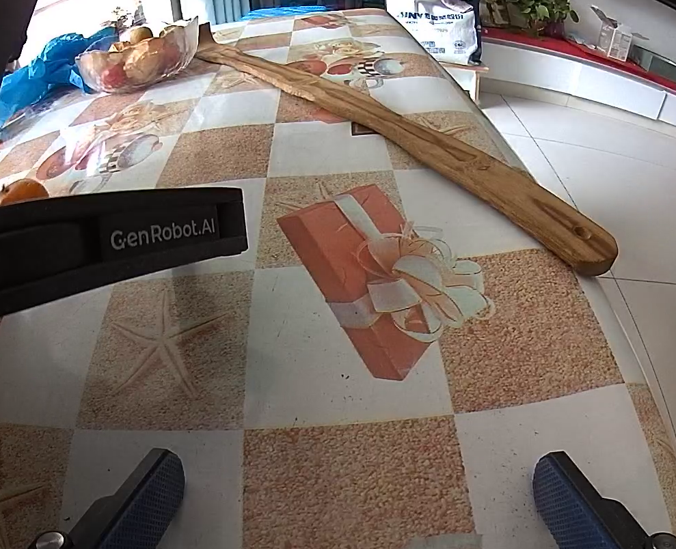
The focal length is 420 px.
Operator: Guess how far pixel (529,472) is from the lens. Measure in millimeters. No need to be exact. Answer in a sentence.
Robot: The distance from the camera to pixel (529,472) comes out to 101 mm.
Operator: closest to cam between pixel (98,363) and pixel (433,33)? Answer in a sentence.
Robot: Weighing pixel (98,363) against pixel (433,33) for camera distance, the nearer is pixel (98,363).
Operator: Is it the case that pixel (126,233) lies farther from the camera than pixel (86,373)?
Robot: No
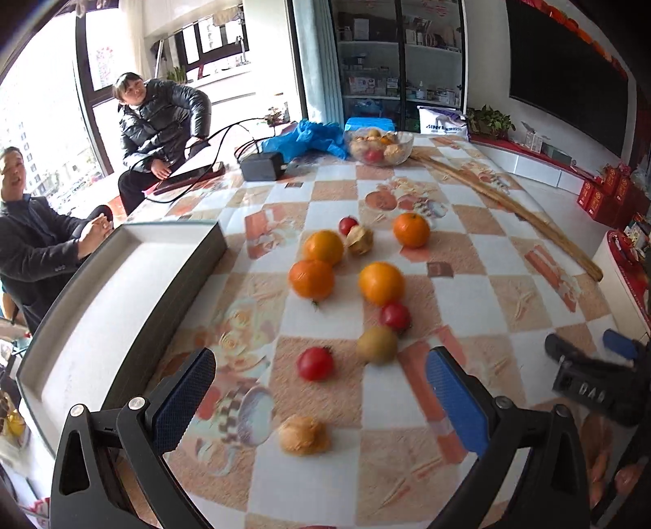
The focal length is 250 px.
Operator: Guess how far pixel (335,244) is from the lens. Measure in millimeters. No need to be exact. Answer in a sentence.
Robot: The distance from the camera to pixel (335,244) comes out to 208 mm.
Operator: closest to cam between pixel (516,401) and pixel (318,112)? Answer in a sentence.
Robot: Weighing pixel (516,401) against pixel (318,112) for camera distance, the nearer is pixel (516,401).
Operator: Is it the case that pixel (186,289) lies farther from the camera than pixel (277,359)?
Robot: Yes
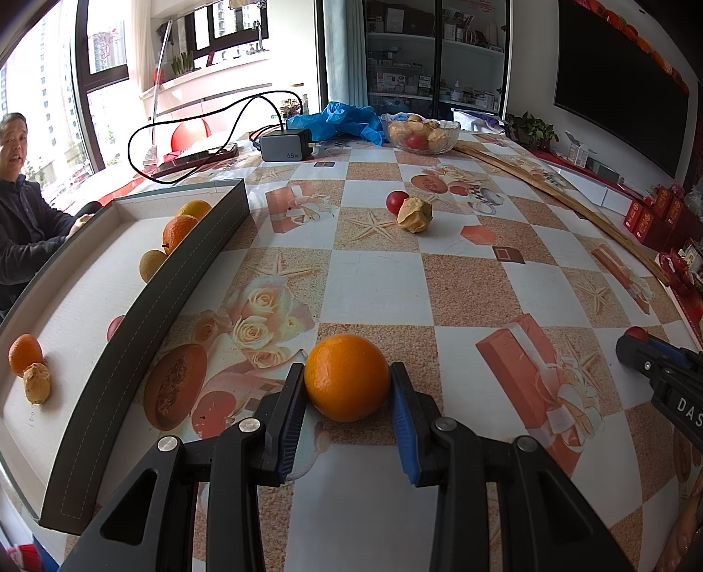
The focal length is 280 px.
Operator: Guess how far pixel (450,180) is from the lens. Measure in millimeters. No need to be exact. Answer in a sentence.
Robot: The distance from the camera to pixel (450,180) comes out to 296 mm.
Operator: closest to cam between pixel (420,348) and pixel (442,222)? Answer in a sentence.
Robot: Weighing pixel (420,348) against pixel (442,222) for camera distance, the nearer is pixel (420,348).
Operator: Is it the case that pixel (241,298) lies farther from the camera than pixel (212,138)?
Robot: No
